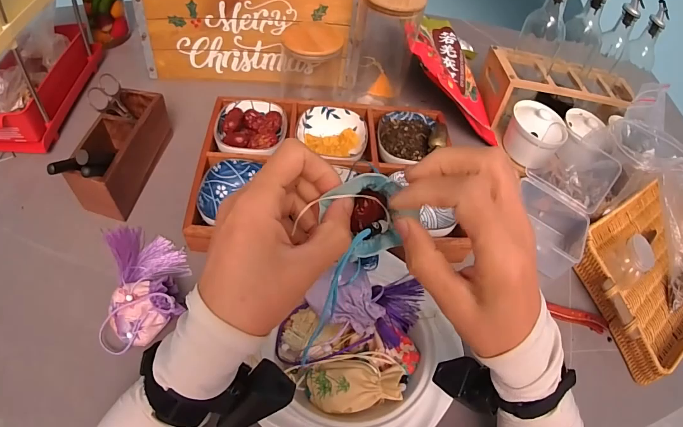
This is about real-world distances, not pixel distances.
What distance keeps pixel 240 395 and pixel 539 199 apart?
0.462 meters

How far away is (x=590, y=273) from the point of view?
0.440 meters

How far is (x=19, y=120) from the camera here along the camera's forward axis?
1.399 ft

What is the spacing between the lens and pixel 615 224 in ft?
1.645

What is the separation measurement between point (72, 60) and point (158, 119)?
0.284 m

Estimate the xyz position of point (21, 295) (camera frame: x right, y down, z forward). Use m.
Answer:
(-0.393, 0.120, 0.358)

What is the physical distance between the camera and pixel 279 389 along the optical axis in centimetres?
24.3

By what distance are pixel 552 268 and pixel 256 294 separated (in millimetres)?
433

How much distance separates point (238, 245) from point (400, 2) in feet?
1.191

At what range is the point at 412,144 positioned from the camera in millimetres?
505

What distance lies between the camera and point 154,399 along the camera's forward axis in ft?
0.665

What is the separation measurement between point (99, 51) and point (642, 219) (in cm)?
102.1

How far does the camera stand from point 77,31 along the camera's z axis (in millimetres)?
521

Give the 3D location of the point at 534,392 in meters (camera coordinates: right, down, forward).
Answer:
(0.135, 0.129, 0.229)

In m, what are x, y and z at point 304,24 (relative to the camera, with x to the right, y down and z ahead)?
(-0.050, -0.261, 0.494)

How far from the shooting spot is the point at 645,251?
0.402 metres

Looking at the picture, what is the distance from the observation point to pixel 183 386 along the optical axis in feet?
0.637

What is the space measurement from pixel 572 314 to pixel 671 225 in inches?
8.72
